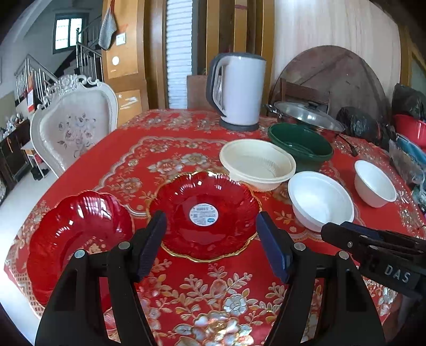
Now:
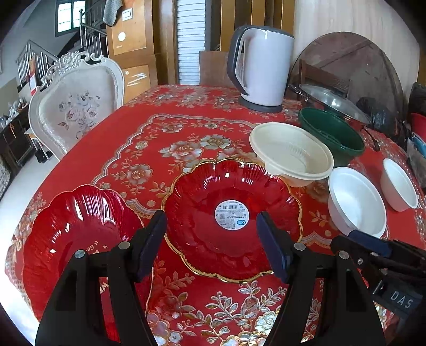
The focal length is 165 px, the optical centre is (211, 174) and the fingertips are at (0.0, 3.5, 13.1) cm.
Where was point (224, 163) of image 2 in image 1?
[198, 174]
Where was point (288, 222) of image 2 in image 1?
[250, 219]
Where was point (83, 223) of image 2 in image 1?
[84, 221]
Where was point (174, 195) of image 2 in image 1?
[156, 200]
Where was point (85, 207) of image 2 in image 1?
[86, 209]
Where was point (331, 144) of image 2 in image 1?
[295, 153]
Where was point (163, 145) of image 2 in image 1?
[151, 162]
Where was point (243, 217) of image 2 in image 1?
[213, 216]
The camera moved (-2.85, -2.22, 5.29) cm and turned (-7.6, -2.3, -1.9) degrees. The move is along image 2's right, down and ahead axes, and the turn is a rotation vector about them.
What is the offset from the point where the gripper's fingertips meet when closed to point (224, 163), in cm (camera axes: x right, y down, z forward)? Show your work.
Match in image 1: (198, 174)
Lens distortion: small
Corrected for the turn = (198, 174) rotated by (7.6, 2.3, 1.9) degrees = (205, 152)
Parallax in x = 205 − 224 = -19 px
Pixels from centre = 205 − 211 = -6 px
Depth = (focal length × move right − pixels from centre × move ahead) / parallax = (165 × (-2.85) − (-6) × 5.29) / (-19) = (-470.25 − (-31.74)) / (-19) = -438.51 / (-19) = 23.1 cm
Right of the camera = (x − centre x) × depth / focal length = (224 − 211) × 23.1 / 165 = 1.8 cm
Down from the camera = (y − centre y) × depth / focal length = (163 − 174) × 23.1 / 165 = -1.5 cm
Offset = (right, down, depth) − fingertips = (1.8, -1.5, 23.1) − (0.0, 3.5, 13.1) = (1.8, -5.0, 10.0) cm
Would the fingertips close on that exact spot? no
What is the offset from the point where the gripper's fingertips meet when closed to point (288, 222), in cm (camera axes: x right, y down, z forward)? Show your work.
Match in image 1: (250, 219)
Lens distortion: too large to triangulate
Depth by eye ≈ 17.4 cm
Right of the camera ≈ 9.2 cm
Down from the camera ≈ 5.7 cm
Offset = (right, down, depth) − fingertips = (9.2, 5.7, 17.4) − (0.0, 3.5, 13.1) = (9.2, 2.2, 4.3) cm
Would the fingertips close on that exact spot? no
